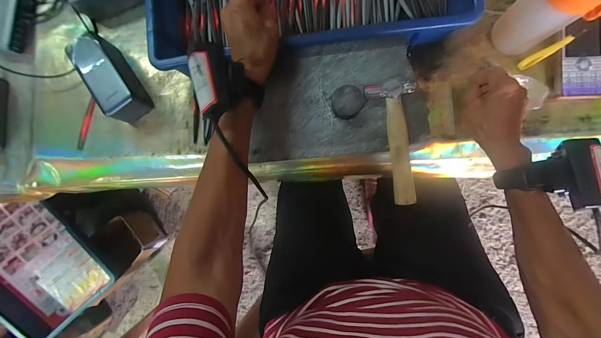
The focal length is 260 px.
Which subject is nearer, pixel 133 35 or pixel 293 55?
pixel 293 55

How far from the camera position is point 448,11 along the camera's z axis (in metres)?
0.36

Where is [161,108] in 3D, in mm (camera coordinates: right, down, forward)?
(-223, -97, 422)

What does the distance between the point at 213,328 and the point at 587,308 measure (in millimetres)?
325

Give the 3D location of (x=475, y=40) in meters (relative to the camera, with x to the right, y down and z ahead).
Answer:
(0.256, -0.187, 0.381)

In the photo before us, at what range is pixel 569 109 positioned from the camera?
36.0 centimetres

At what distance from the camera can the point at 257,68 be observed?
0.29 m

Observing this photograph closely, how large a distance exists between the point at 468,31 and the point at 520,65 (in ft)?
0.28

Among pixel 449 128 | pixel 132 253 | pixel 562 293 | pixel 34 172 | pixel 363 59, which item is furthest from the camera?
pixel 132 253

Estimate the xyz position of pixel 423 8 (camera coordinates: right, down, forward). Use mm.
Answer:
(167, -218, 356)

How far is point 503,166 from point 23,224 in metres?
1.16

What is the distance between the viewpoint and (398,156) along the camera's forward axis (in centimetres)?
31.5

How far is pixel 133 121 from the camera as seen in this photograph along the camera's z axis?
0.41 metres

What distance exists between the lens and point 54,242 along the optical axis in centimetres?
78.5

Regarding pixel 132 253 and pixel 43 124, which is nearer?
pixel 43 124

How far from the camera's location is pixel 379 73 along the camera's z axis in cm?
33.7

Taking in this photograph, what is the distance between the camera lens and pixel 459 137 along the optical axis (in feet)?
1.24

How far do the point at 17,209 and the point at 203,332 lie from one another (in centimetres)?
95.9

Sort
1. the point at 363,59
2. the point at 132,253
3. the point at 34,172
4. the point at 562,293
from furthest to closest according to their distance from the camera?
1. the point at 132,253
2. the point at 34,172
3. the point at 363,59
4. the point at 562,293

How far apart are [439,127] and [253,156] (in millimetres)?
271

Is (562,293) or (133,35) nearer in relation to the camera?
(562,293)

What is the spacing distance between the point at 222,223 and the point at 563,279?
33.0 cm

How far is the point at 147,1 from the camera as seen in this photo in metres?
0.35
